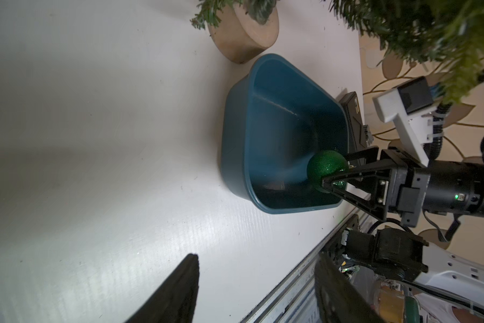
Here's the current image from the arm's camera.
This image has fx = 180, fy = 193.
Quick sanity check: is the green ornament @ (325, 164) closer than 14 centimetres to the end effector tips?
no
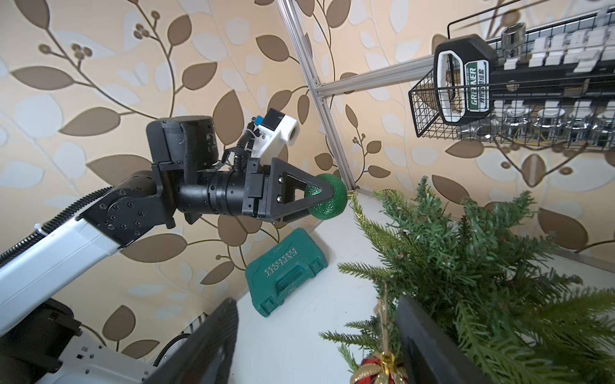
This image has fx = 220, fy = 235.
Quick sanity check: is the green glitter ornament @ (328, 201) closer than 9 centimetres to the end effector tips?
no
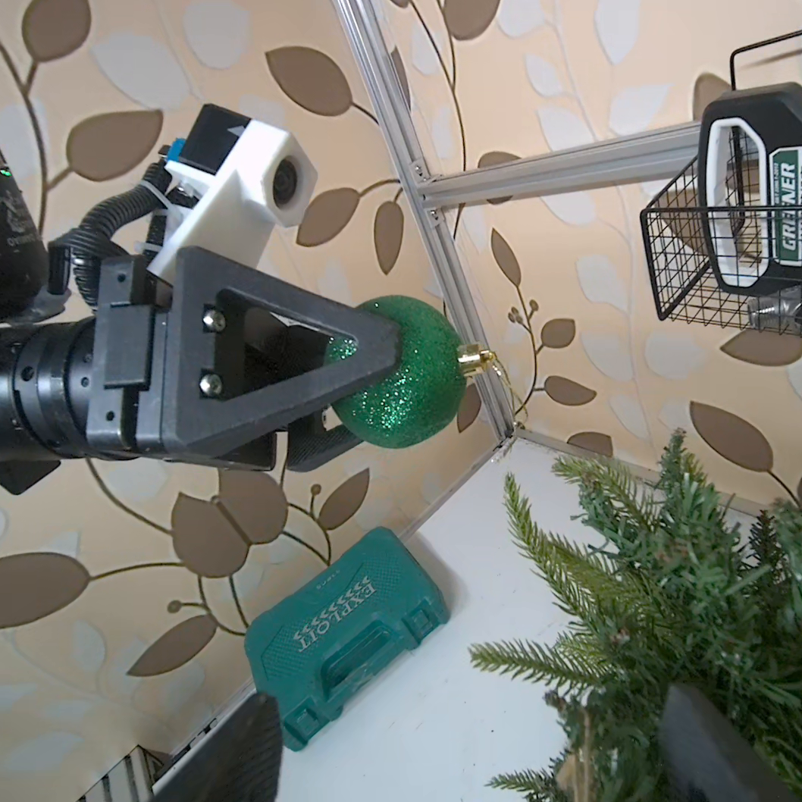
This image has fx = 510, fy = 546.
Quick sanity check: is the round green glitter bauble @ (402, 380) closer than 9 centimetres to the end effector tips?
no
